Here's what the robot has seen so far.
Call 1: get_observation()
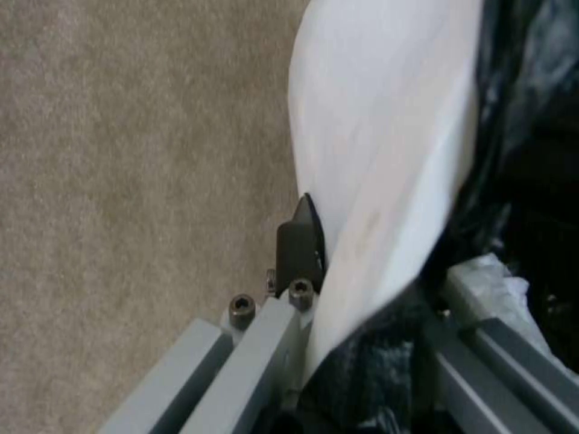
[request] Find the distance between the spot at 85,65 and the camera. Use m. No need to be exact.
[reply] Close to 0.33 m.
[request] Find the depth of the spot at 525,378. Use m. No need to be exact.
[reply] Depth: 0.08 m.
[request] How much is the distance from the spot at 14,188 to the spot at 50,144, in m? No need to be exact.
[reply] My estimate is 0.05 m.
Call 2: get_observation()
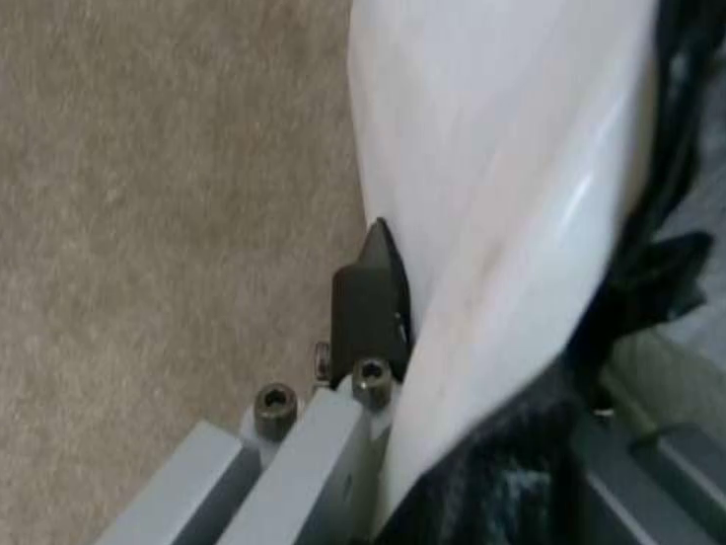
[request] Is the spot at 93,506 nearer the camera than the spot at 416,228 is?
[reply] No
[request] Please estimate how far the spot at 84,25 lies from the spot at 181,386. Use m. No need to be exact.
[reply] Approximately 0.19 m.
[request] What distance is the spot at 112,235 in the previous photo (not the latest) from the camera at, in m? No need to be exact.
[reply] Maybe 0.34 m.
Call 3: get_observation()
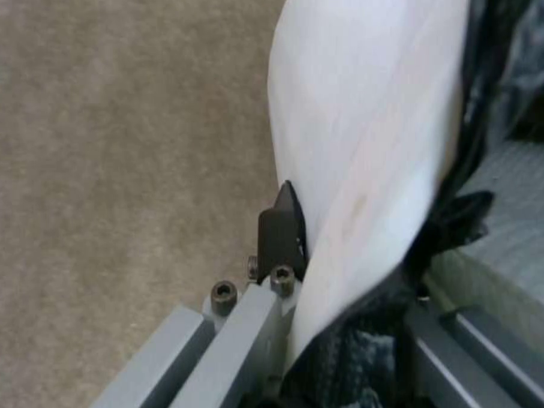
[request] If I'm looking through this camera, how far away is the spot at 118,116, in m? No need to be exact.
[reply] About 0.32 m from the camera.
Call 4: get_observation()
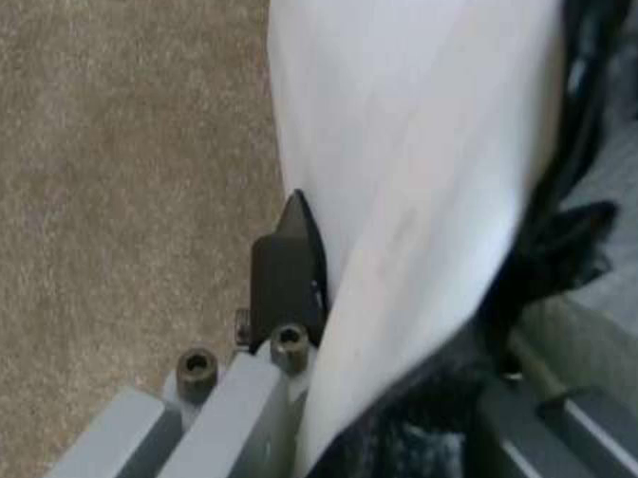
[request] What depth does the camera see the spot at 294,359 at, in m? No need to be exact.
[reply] It's about 0.10 m away.
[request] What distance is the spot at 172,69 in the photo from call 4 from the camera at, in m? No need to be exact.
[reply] Looks like 0.31 m.
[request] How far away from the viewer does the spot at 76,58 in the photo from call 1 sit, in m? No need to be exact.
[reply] 0.33 m or so.
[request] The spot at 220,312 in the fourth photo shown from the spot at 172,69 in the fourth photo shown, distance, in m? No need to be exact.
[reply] Somewhere around 0.13 m.
